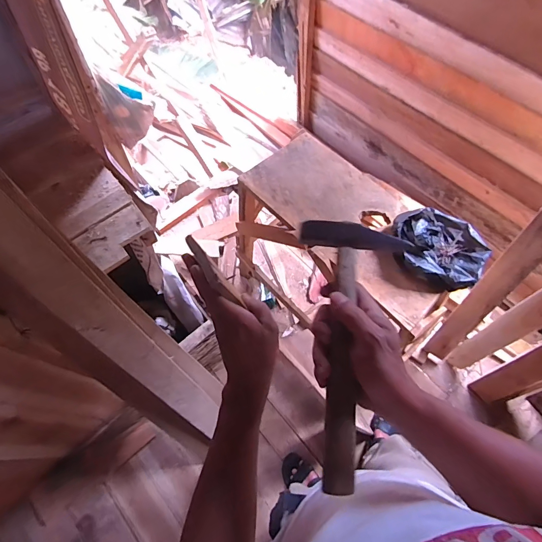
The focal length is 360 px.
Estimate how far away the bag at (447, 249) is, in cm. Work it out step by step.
Opposite edges: (393, 255), (491, 254)
Physical span across the view ≈ 26.1 cm
Apparent span = √((491 − 393)² + (255 − 254)²) = 98 px
Distance = focal length × physical span / apparent span = 360 × 26.1 / 98 = 95.9 cm
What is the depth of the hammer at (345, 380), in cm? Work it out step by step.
Opposite edges: (327, 220), (352, 494)
Physical span across the view ≈ 26.6 cm
Apparent span = √((352 − 327)² + (494 − 220)²) = 275 px
Distance = focal length × physical span / apparent span = 360 × 26.6 / 275 = 34.8 cm
